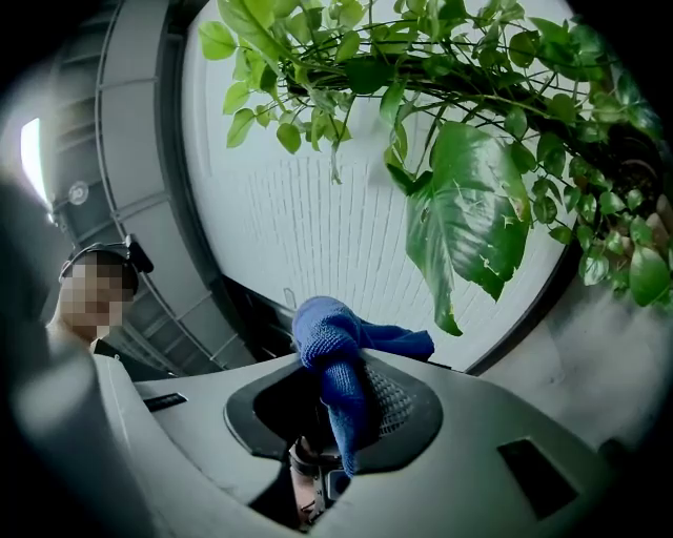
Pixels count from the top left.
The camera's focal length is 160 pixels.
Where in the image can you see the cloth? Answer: (342, 357)
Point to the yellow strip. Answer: I don't see any yellow strip in this image.
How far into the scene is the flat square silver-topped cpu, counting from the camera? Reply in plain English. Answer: This photo doesn't show any flat square silver-topped cpu.
